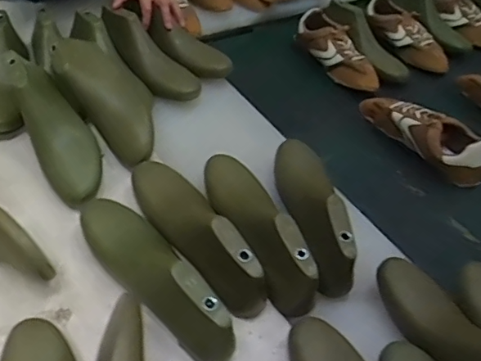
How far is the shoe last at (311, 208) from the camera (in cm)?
72.8
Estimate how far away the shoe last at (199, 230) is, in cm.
67.8
